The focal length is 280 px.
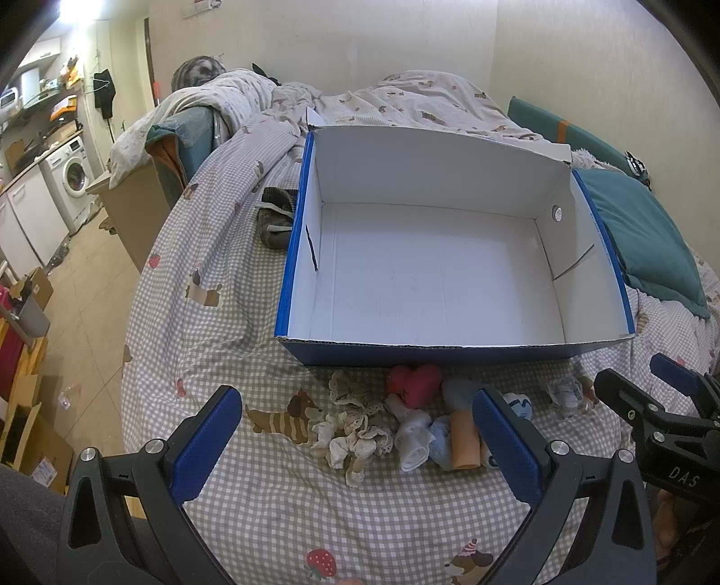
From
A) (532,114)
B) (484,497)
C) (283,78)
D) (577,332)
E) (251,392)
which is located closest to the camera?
(484,497)

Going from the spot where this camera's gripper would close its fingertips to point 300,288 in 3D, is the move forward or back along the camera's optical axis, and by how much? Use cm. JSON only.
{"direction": "forward", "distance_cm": 9.7}

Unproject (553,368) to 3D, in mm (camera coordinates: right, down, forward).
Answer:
(245, 77, 276)

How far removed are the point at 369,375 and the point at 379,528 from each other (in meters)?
0.147

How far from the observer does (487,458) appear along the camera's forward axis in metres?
0.181

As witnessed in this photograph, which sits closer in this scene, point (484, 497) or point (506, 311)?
point (484, 497)

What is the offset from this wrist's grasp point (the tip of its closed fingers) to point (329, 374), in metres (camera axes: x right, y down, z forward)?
(-0.027, 0.032, 0.137)

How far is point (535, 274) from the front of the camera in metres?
0.328

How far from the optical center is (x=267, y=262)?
0.368m

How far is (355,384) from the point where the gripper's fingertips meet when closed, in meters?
0.130

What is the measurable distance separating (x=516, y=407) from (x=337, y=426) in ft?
0.499

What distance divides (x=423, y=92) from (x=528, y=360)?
127.5cm

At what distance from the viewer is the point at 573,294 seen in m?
0.281

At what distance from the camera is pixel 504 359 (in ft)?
0.778

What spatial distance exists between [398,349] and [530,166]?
299 mm

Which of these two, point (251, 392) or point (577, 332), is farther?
point (577, 332)

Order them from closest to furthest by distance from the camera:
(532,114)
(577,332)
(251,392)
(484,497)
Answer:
(484,497) → (251,392) → (577,332) → (532,114)

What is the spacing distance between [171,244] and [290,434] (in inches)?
12.74

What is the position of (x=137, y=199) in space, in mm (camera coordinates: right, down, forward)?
(-623, -305, 561)

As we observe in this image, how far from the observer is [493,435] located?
8.3cm

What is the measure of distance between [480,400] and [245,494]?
205 millimetres

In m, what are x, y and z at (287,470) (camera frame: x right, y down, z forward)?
(-0.059, 0.140, 0.202)

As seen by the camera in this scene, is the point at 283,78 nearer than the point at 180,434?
No

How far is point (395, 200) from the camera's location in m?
0.358

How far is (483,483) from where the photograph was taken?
0.619ft

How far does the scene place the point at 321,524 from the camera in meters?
0.159

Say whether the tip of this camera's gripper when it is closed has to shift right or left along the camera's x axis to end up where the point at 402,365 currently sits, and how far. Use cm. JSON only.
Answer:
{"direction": "right", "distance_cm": 4.3}
